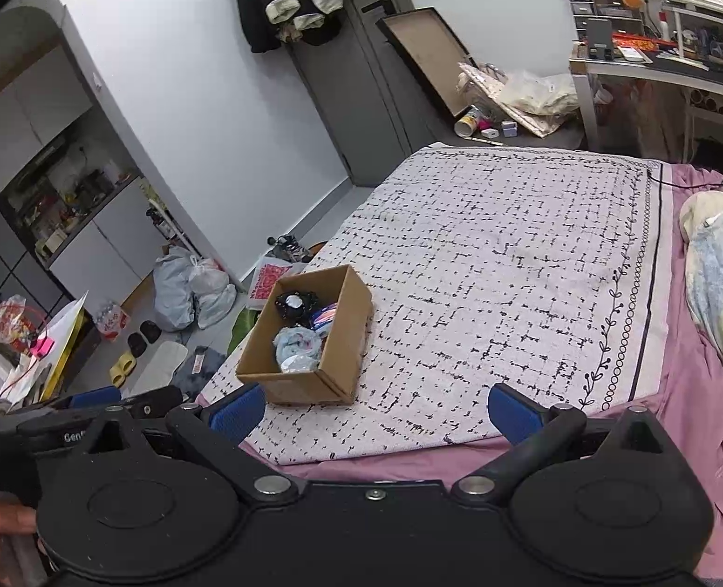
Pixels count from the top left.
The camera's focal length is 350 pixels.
[INFO] distance from camera to the surface at (200,235): 1.5 meters
[INFO] the surface at (114,318) camera range: 2.0 meters
[INFO] viewer distance to the surface at (150,385): 1.5 meters
